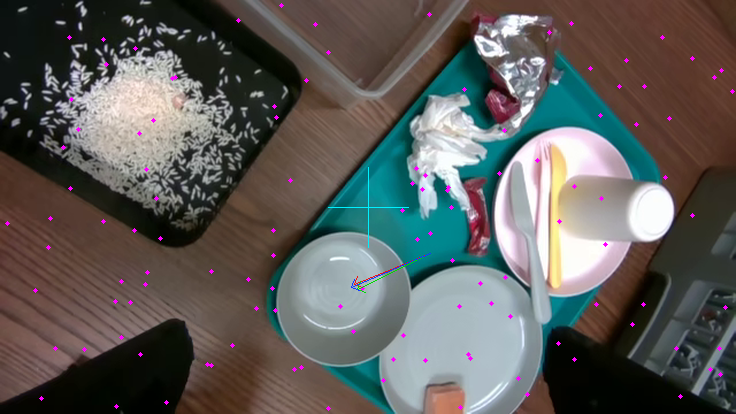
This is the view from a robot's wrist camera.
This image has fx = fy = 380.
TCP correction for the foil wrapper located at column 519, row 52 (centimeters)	15 to the right, 5 up
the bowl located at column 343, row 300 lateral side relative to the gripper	left
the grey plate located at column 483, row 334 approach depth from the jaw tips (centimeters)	24
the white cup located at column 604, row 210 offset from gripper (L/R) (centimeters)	23 to the right
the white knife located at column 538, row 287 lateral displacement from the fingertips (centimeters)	18 to the right
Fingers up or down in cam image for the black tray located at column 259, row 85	up
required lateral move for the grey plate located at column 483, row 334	right
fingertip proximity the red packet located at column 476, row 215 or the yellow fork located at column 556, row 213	red packet
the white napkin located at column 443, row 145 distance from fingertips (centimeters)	28
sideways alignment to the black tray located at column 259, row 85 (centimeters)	10 to the left
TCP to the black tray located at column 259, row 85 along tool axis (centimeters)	29
